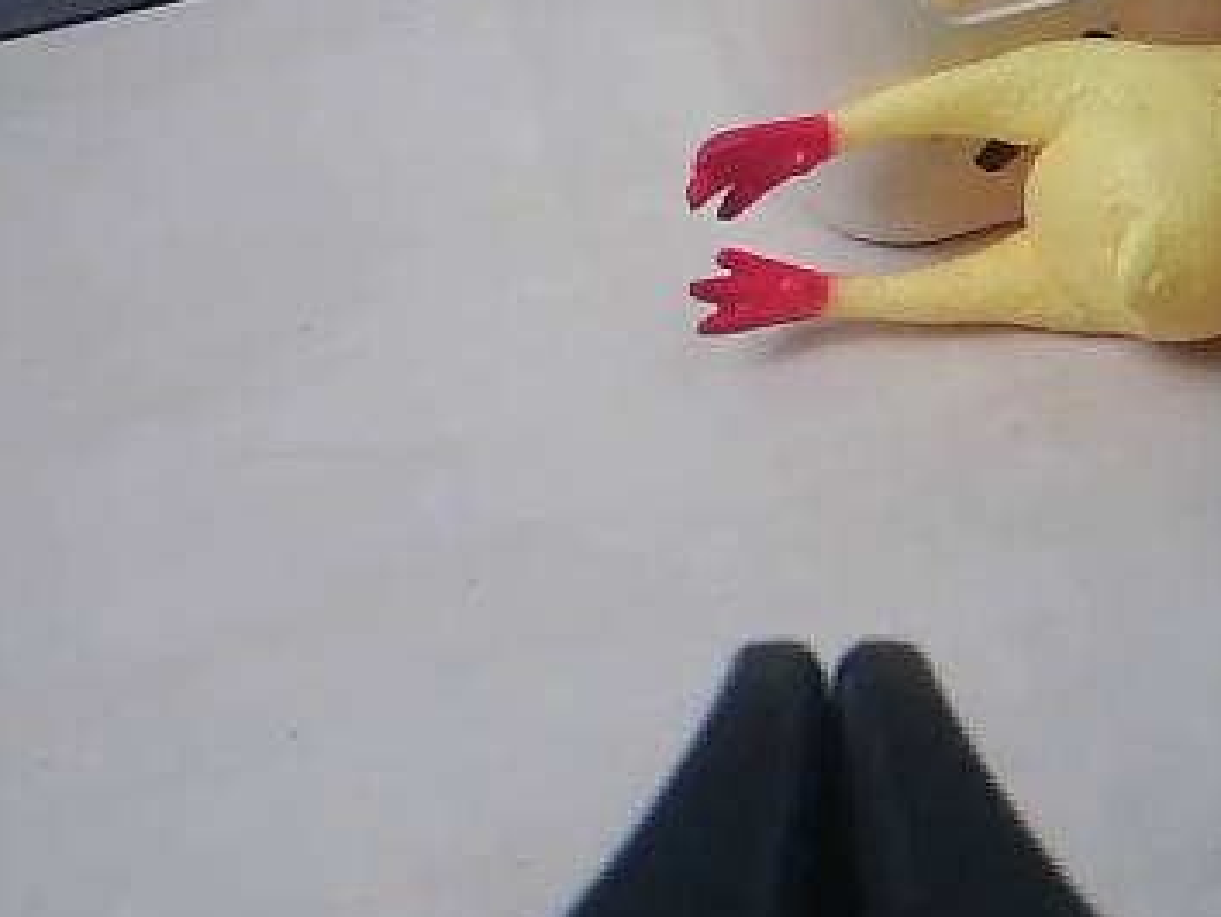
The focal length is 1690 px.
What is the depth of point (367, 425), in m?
0.521
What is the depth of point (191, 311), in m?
0.565
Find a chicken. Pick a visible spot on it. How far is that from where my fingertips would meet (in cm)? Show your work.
Where the fingertips would meet: at (840, 761), depth ≈ 12.0 cm
Chicken: at (1215, 187), depth ≈ 45.0 cm
Forward = object depth − fingertip depth = 45.0 − 12.0 = 33.0 cm
Right of the fingertips ≈ 10.4 cm
Down from the fingertips ≈ -6.4 cm
Distance = √(forward² + right² + down²) = √(33.0² + 10.4² + (-6.4)²) = 35.2 cm
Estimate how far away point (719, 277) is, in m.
0.551
